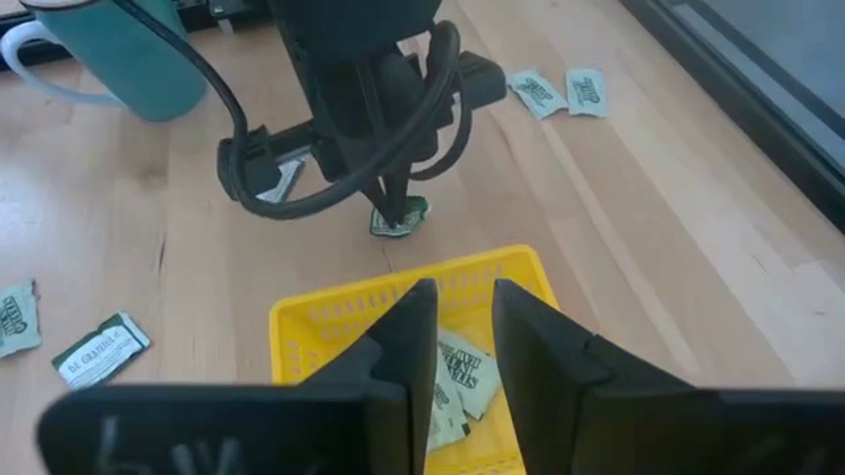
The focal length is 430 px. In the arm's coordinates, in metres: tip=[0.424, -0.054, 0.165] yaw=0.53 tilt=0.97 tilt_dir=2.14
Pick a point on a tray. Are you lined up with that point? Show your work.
Tray: pixel (305, 331)
Going straight down, the gripper lands at: (458, 430)
Offset right in the picture ≈ -0.088 m
Offset up in the picture ≈ 0.050 m
Picture right, in the arm's axes = (cos(yaw), sin(yaw)) = (cos(0.53), sin(0.53)) = (0.863, 0.506)
Picture up, in the arm's axes = (-sin(yaw), cos(yaw)) = (-0.506, 0.863)
Move = offset right * picture right + offset up * picture up = -0.088 * (0.863, 0.506) + 0.050 * (-0.506, 0.863) = (-0.101, -0.001) m
New position = tip + move = (0.424, -0.054) + (-0.101, -0.001) = (0.323, -0.055) m
Distance to move = sqrt((-0.101)^2 + (-0.001)^2) = 0.101 m
Lined up (within 0.02 m)? 0.101 >= 0.02, so no
